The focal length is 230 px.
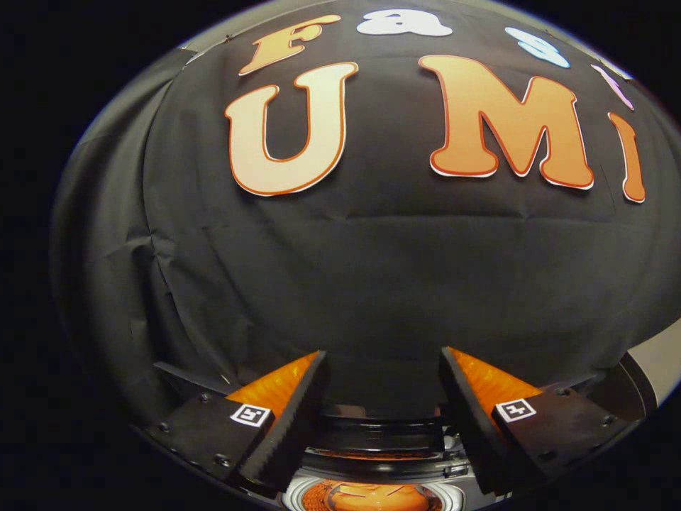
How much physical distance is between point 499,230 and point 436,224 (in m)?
0.124

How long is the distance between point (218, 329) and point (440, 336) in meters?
0.628

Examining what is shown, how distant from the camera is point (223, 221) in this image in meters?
0.533

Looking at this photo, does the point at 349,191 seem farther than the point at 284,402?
Yes

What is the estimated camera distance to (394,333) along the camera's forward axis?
49.0 centimetres

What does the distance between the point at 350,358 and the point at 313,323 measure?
0.145 meters

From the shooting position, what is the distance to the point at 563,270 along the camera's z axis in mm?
332

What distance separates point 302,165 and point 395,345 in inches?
19.58

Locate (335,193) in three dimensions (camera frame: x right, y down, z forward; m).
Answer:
(-0.012, -0.134, 0.427)

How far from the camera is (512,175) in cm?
31.5

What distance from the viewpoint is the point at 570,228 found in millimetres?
303

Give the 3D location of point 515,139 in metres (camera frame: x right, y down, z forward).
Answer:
(0.305, -0.257, 0.285)

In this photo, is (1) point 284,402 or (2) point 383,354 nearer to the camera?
(1) point 284,402

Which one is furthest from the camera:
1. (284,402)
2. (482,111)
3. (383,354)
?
(383,354)

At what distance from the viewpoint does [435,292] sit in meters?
0.435

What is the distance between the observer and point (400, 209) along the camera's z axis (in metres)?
0.403

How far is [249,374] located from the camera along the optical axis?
0.641 metres

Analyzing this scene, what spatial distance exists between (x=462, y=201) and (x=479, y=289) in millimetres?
210

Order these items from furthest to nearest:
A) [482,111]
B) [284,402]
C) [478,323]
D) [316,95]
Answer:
[478,323]
[316,95]
[482,111]
[284,402]

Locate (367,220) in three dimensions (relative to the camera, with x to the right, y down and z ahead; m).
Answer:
(0.048, -0.076, 0.429)

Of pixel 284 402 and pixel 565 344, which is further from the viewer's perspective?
pixel 565 344

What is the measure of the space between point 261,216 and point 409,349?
0.492 m

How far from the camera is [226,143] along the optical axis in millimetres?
456
